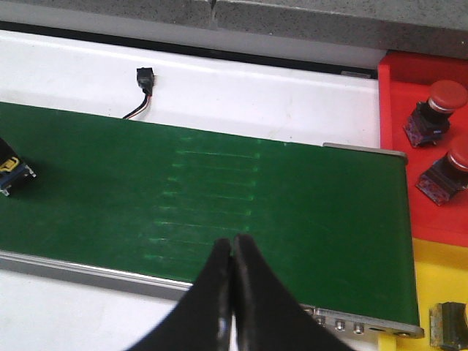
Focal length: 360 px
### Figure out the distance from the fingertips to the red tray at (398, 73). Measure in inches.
about 17.0 inches

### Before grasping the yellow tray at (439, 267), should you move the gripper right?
yes

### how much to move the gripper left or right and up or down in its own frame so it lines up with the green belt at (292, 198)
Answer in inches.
right 1.9 inches, down 2.6 inches

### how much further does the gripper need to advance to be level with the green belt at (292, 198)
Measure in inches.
about 7.4 inches

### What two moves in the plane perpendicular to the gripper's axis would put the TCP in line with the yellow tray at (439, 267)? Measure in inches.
right 7.6 inches, down 5.5 inches

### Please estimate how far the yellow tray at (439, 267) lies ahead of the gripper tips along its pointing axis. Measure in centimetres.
about 19.3 centimetres

